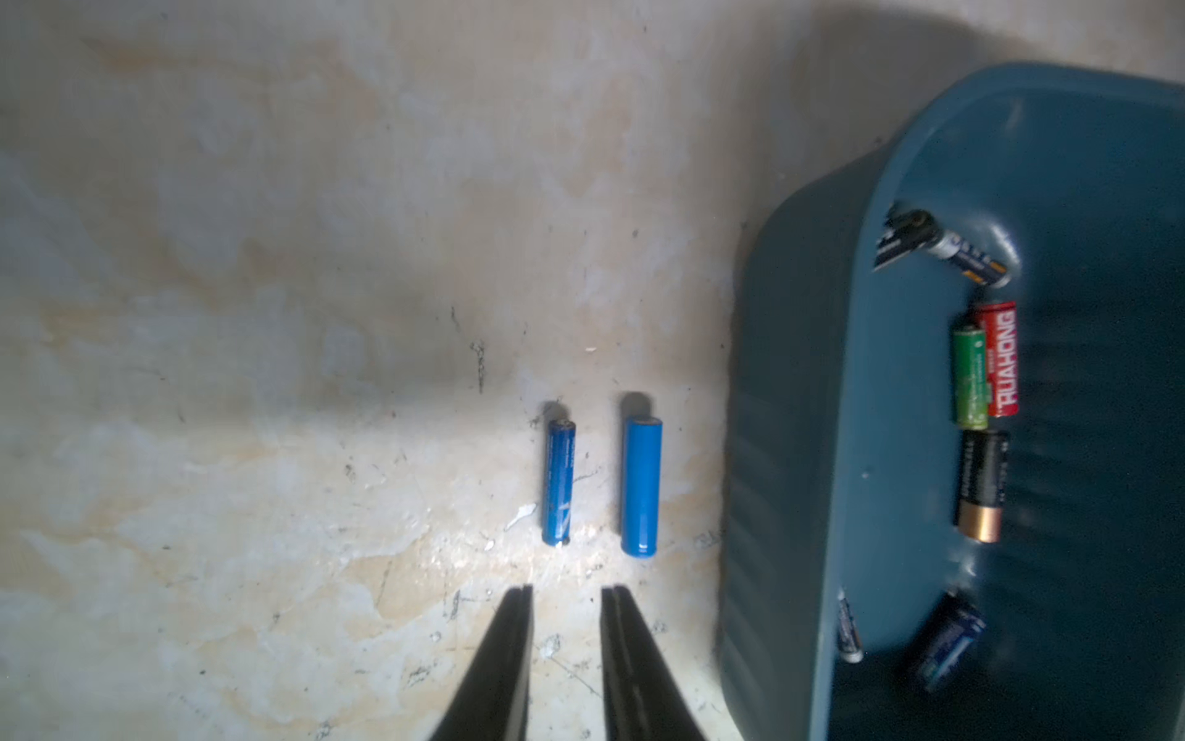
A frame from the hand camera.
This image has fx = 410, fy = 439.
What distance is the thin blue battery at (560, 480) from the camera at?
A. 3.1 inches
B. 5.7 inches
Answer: B
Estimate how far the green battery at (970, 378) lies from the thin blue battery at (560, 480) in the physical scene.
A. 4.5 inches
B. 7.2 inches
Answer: B
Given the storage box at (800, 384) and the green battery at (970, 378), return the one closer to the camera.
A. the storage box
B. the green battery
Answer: A
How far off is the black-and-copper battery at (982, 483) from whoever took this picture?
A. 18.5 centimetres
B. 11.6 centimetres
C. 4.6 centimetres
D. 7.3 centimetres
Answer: A
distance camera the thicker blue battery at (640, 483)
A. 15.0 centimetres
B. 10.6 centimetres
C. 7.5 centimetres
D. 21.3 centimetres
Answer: A
